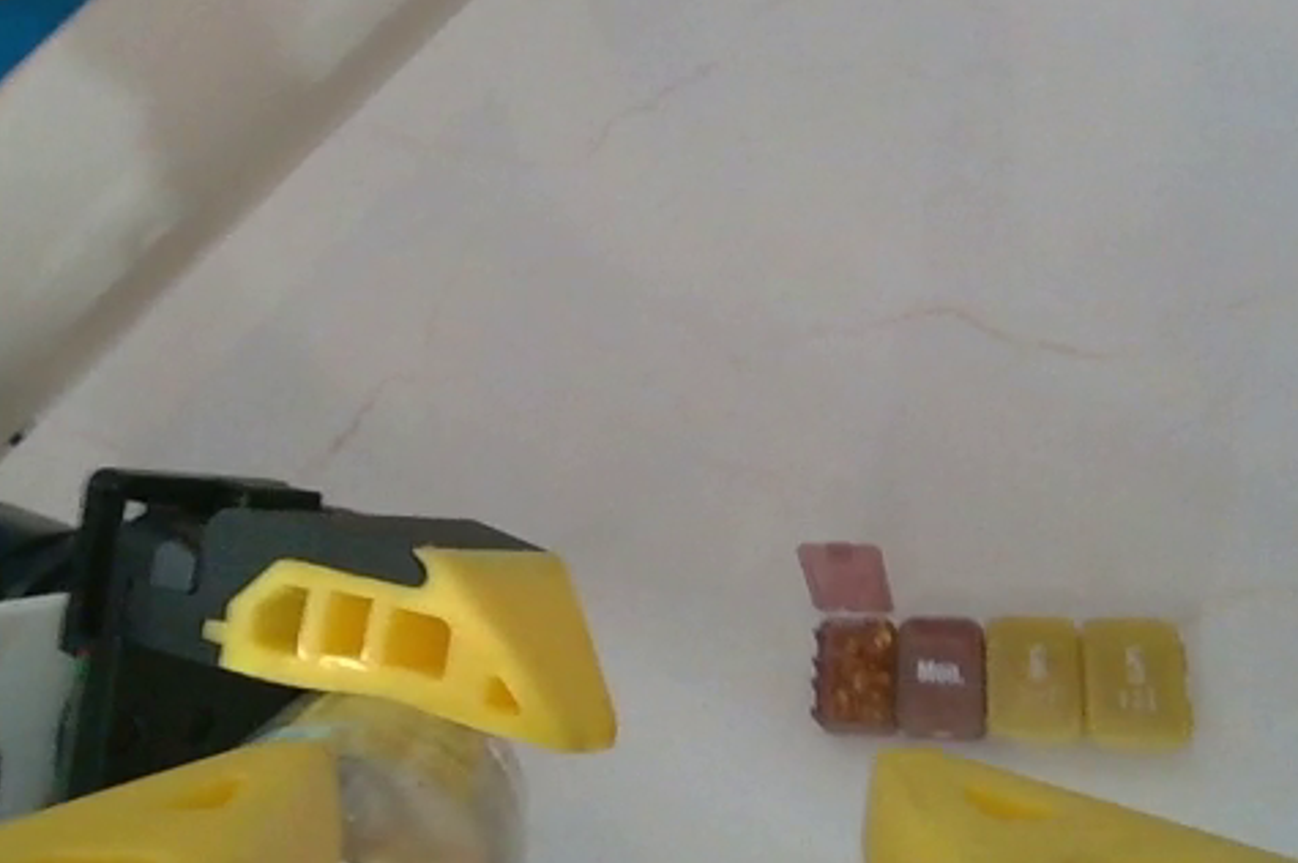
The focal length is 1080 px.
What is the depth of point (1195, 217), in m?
0.432
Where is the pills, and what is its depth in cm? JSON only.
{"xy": [435, 807], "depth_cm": 14.7}
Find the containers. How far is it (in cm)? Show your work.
Location: (1004, 678)
Endpoints: (818, 636), (1183, 659)
Size in the image = √((1183 − 818)² + (659 − 636)²) = 366 px
True size ≈ 11.5 cm
Depth = focal length × true size ÷ size in the image = 1080 × 11.5 ÷ 366 = 33.9 cm
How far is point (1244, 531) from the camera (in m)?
0.366
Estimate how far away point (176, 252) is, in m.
0.728
